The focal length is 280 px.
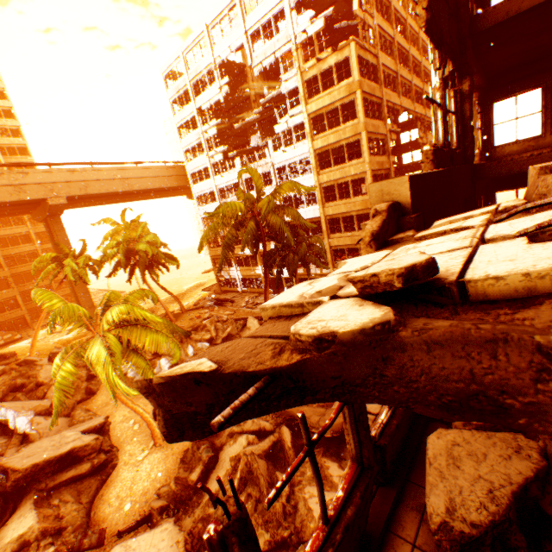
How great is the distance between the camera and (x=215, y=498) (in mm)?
1316

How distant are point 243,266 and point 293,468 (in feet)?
117

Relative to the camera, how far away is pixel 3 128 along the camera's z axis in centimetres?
4634

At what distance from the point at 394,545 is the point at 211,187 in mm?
37648

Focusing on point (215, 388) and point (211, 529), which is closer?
point (215, 388)

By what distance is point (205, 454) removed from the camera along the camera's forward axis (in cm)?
1112

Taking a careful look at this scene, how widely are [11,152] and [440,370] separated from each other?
73.5m

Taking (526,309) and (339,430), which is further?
(339,430)

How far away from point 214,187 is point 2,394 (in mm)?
27730

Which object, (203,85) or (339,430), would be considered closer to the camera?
(339,430)

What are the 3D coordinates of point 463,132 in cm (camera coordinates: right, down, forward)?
(430, -329, 632)

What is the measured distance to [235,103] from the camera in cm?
3500

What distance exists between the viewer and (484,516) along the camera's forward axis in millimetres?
2035

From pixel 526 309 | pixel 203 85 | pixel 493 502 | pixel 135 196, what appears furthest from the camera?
pixel 135 196

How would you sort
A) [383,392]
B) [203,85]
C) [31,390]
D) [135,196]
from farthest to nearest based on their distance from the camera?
[135,196] → [203,85] → [31,390] → [383,392]

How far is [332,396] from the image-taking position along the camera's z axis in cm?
108

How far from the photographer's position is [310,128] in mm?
24984

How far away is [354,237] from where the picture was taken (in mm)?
25438

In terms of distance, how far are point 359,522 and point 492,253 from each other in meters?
2.52

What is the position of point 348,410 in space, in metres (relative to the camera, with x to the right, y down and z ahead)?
(0.64, 1.18, 2.43)

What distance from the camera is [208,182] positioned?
36.2 metres

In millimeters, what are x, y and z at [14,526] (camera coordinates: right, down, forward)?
(-9203, 8809, 9703)

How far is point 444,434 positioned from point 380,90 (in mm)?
29236
